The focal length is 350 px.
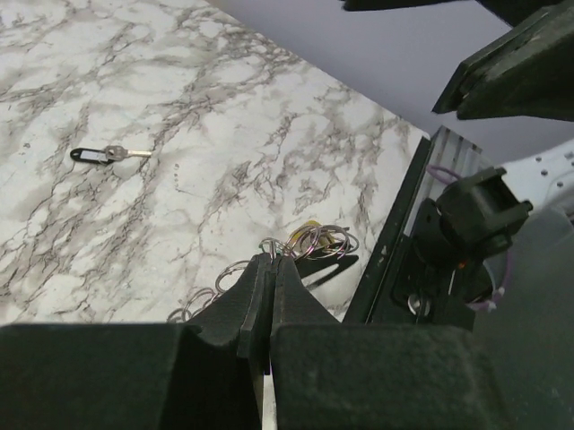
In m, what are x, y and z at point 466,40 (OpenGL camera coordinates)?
(0.286, 0.289, -0.562)

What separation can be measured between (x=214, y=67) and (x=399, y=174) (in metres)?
0.352

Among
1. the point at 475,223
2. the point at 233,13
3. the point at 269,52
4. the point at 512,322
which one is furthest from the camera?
the point at 233,13

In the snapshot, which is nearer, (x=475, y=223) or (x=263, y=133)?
(x=475, y=223)

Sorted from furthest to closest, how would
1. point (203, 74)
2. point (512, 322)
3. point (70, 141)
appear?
point (203, 74)
point (512, 322)
point (70, 141)

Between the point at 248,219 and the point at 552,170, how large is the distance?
1.095 ft

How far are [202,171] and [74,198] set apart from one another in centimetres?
14.8

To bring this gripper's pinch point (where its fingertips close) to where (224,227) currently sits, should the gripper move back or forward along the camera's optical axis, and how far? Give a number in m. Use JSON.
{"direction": "forward", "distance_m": 0.273}

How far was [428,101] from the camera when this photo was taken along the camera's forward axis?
65.0 centimetres

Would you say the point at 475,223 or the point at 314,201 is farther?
the point at 314,201

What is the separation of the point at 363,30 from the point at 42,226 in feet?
1.891

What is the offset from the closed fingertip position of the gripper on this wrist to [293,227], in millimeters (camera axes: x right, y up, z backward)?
(12, 9, -303)

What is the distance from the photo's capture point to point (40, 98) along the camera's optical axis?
1.459 ft

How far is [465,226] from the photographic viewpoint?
14.99 inches

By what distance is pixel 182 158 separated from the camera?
1.507 feet

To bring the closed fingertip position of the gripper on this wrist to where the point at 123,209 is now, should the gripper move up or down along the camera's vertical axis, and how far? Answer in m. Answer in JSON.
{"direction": "up", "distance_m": 0.030}

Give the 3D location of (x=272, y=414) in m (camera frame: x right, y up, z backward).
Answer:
(-0.017, -0.184, -0.328)

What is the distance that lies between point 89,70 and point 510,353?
2.256 ft

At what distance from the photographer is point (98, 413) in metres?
0.029

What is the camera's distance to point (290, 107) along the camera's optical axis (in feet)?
1.911

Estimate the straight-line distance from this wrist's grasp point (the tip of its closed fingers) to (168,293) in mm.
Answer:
249

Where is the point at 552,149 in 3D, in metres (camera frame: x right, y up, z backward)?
(0.275, 0.074, -0.364)

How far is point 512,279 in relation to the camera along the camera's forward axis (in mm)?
515

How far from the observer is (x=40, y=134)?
41.6 cm

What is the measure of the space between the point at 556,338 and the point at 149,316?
1.733 feet

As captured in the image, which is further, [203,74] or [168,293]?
[203,74]

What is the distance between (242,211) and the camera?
1.450ft
